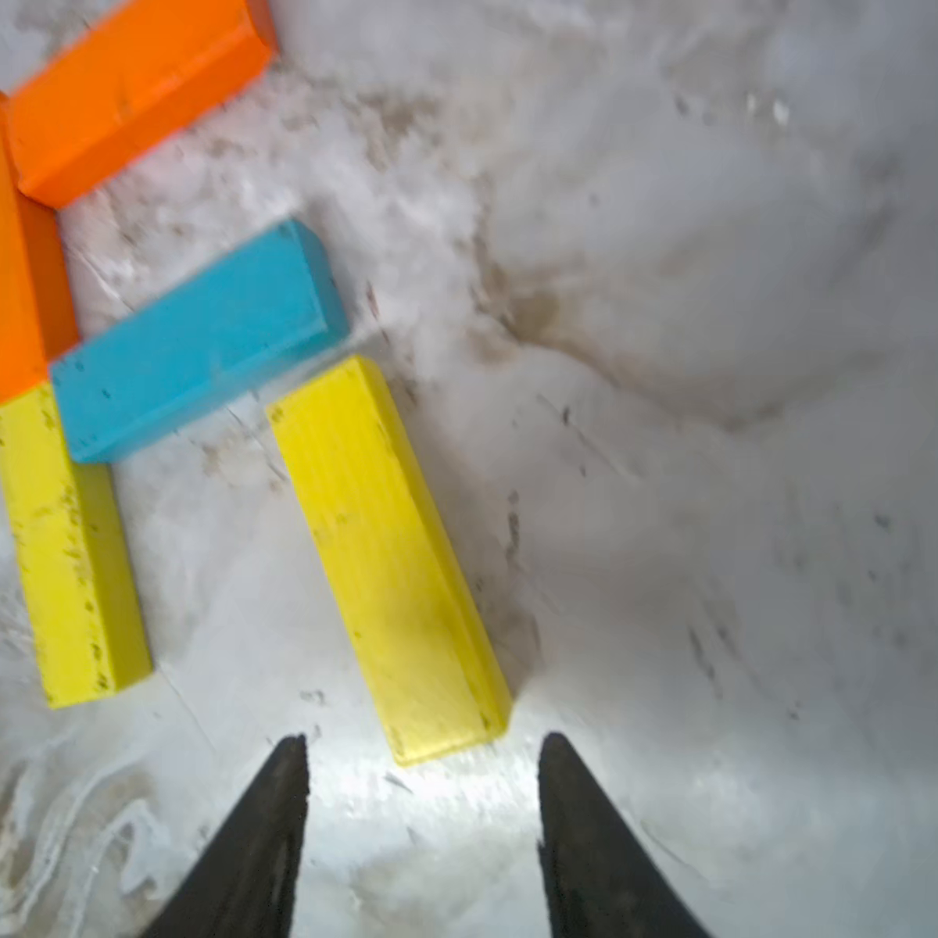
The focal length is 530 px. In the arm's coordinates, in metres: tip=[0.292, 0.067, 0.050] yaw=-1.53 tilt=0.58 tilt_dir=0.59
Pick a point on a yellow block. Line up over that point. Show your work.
Yellow block: pixel (437, 685)
Where the gripper would land: (463, 707)
Gap right in the picture ≈ -0.006 m
Gap up in the picture ≈ 0.004 m
Picture right, in the arm's axes = (cos(yaw), sin(yaw)) = (cos(-1.53), sin(-1.53)) = (0.041, -0.999)
Picture up, in the arm's axes = (-sin(yaw), cos(yaw)) = (0.999, 0.041)
Move = gap right * picture right + gap up * picture up = -0.006 * (0.041, -0.999) + 0.004 * (0.999, 0.041) = (0.004, 0.006) m
Target = tip + move = (0.292, 0.067) + (0.004, 0.006) = (0.296, 0.073) m
Length of the move = sqrt(0.004^2 + 0.006^2) = 0.007 m
Lined up before moving (within 0.02 m)? 0.007 < 0.02, so yes
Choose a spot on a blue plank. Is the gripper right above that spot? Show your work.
Blue plank: pixel (255, 317)
Where the gripper would land: (463, 707)
Gap right in the picture ≈ -0.053 m
Gap up in the picture ≈ 0.087 m
Picture right, in the arm's axes = (cos(yaw), sin(yaw)) = (cos(-1.53), sin(-1.53)) = (0.041, -0.999)
Picture up, in the arm's axes = (-sin(yaw), cos(yaw)) = (0.999, 0.041)
Move = gap right * picture right + gap up * picture up = -0.053 * (0.041, -0.999) + 0.087 * (0.999, 0.041) = (0.085, 0.057) m
Target = tip + move = (0.292, 0.067) + (0.085, 0.057) = (0.377, 0.124) m
Length of the move = sqrt(0.085^2 + 0.057^2) = 0.102 m
Lined up (within 0.02 m)? 0.102 >= 0.02, so no
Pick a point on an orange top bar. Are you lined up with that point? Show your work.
Orange top bar: pixel (9, 245)
Where the gripper would land: (463, 707)
Gap right in the picture ≈ -0.141 m
Gap up in the picture ≈ 0.115 m
Picture right, in the arm's axes = (cos(yaw), sin(yaw)) = (cos(-1.53), sin(-1.53)) = (0.041, -0.999)
Picture up, in the arm's axes = (-sin(yaw), cos(yaw)) = (0.999, 0.041)
Move = gap right * picture right + gap up * picture up = -0.141 * (0.041, -0.999) + 0.115 * (0.999, 0.041) = (0.109, 0.146) m
Target = tip + move = (0.292, 0.067) + (0.109, 0.146) = (0.401, 0.213) m
Length of the move = sqrt(0.109^2 + 0.146^2) = 0.182 m
Lined up (within 0.02 m)? 0.182 >= 0.02, so no
